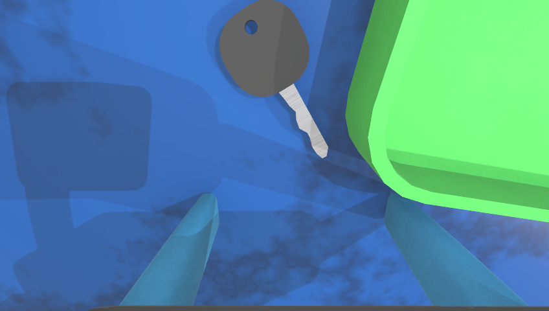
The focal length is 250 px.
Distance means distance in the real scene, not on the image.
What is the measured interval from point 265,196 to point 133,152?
5.5 centimetres

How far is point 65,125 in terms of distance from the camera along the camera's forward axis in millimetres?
92

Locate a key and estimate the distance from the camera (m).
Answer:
(270, 58), 0.080 m

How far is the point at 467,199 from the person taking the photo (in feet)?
0.26

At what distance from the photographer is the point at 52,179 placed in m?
0.10

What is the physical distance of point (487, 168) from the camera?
98mm

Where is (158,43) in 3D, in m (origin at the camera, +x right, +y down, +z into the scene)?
(-0.038, -0.036, 0.081)

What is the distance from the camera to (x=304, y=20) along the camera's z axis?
3.12 inches

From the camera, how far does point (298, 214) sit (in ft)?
0.36

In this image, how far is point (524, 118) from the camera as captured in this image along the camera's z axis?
0.295 ft

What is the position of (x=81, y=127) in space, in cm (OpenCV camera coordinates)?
(-7.1, -1.0, 9.2)

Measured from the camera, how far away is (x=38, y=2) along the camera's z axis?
76 millimetres
